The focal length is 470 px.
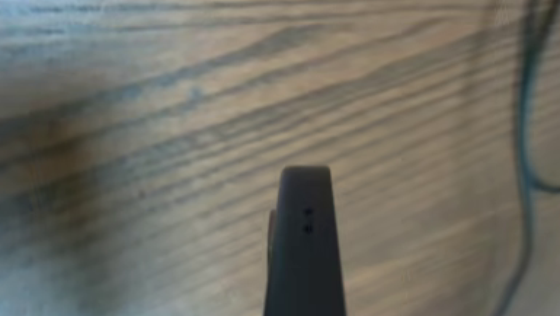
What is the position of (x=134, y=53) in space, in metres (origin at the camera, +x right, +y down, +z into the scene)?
(-0.044, -0.031, 0.149)

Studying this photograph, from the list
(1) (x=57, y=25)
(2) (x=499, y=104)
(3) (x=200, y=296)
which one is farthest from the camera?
(2) (x=499, y=104)

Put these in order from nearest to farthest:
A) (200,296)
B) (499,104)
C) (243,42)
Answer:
(243,42), (200,296), (499,104)

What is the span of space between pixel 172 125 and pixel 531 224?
11.55 inches

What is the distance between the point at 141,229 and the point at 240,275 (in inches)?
2.01

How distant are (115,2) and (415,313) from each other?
0.24m

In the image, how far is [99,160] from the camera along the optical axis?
0.15m

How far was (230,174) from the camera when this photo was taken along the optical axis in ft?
0.59

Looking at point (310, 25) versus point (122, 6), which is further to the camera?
point (310, 25)

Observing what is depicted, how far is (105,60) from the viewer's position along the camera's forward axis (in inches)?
5.72

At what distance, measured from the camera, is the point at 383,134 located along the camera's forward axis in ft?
0.72

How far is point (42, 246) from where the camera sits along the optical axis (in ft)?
0.49

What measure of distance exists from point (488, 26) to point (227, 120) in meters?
0.15

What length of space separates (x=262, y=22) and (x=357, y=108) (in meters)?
0.06

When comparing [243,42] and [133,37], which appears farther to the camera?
[243,42]

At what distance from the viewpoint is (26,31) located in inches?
5.22

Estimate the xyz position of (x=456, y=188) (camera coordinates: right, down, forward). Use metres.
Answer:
(0.102, 0.018, 0.267)

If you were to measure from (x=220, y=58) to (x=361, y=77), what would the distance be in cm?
6.6

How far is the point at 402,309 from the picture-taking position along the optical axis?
0.906 feet

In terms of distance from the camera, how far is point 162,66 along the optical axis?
0.15m

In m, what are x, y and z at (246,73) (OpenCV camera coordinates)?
(-0.012, -0.030, 0.172)

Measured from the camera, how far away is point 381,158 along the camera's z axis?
224mm
